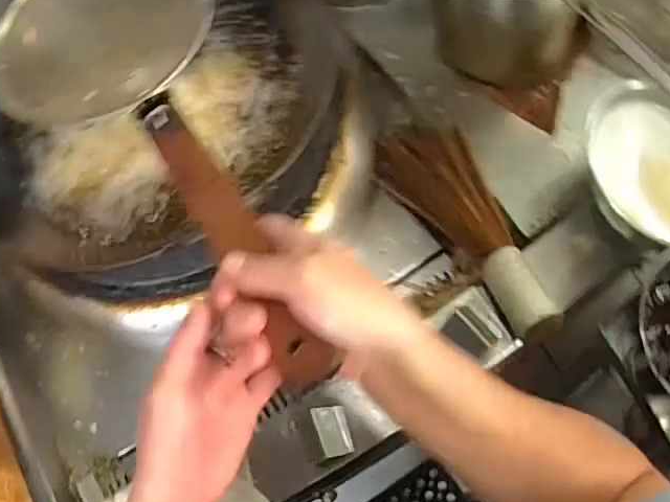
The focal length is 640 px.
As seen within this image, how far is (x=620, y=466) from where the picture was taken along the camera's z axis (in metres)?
0.366

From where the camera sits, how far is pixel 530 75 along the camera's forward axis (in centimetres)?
73.9

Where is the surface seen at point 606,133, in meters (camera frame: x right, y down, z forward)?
(0.292, -0.120, 0.625)

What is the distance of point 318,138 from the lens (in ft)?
2.267

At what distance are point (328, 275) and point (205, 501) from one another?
0.527 ft

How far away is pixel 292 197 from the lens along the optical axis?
2.240 ft

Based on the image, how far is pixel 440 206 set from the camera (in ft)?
2.368

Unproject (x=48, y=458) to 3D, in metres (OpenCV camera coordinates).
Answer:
(-0.360, 0.272, 0.739)

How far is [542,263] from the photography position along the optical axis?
67.3cm

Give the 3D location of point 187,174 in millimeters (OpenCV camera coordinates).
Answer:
(-107, -56, 461)

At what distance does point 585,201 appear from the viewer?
0.715 meters

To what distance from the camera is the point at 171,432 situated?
14.05 inches

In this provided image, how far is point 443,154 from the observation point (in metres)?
0.701
